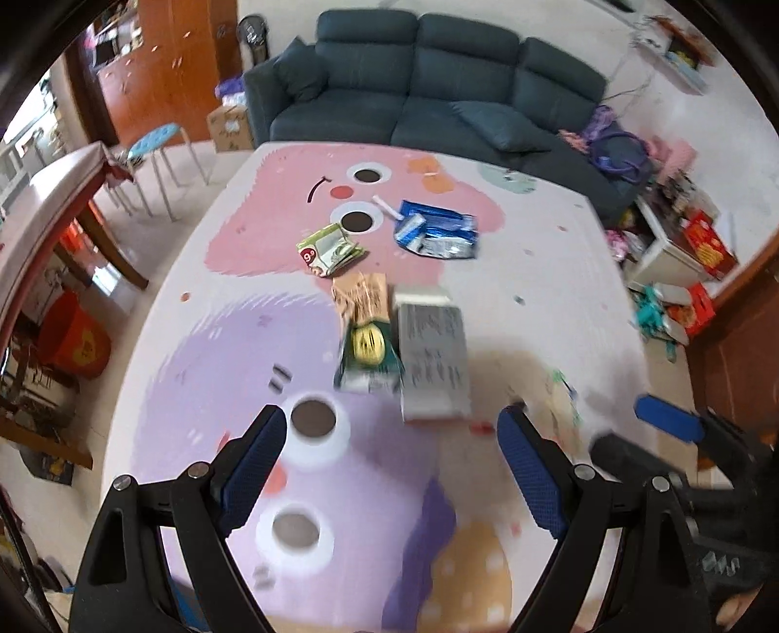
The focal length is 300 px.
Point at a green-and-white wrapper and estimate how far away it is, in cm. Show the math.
Pixel: (329, 251)
Opposite edges: (307, 267), (348, 237)
Span in pixels = √((348 − 307)² + (267 − 237)²) = 51 px
Real span ≈ 5.7 cm
Depth = focal length × real span ÷ span in pixels = 300 × 5.7 ÷ 51 = 33.5 cm
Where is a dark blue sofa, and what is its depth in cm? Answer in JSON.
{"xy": [429, 88], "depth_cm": 129.0}
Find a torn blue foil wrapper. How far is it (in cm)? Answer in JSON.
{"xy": [438, 234], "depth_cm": 33.7}
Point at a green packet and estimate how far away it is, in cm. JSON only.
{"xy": [368, 351], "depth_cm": 24.4}
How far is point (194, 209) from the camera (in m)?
1.301
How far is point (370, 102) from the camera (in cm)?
122.0
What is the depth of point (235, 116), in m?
1.344
